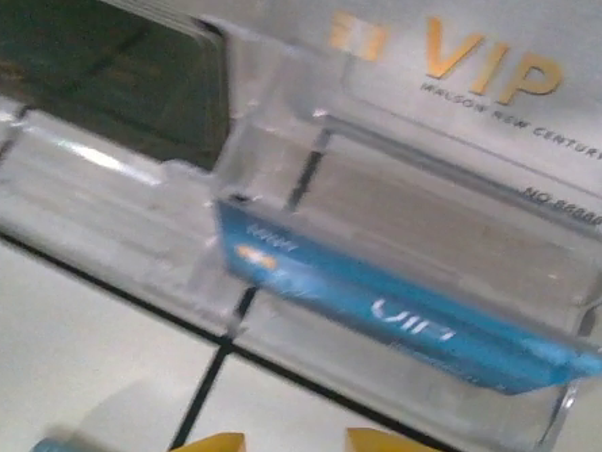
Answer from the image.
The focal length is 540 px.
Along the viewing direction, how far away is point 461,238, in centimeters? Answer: 17.1
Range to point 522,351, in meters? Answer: 0.121
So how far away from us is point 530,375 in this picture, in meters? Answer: 0.132
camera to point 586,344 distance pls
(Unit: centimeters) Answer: 11.1
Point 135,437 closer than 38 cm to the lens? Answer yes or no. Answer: Yes.
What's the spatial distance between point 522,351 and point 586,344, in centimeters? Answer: 1.4
